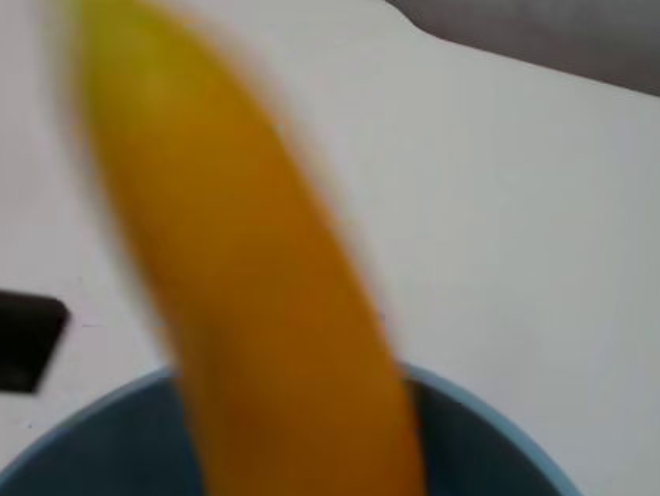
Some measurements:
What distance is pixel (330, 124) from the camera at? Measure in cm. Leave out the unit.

49.2

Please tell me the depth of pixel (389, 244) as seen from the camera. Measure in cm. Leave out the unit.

42.0

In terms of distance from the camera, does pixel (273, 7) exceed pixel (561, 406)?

yes

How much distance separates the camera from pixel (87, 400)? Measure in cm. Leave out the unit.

37.0

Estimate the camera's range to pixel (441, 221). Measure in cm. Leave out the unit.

42.8

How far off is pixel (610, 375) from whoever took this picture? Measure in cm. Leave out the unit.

35.4

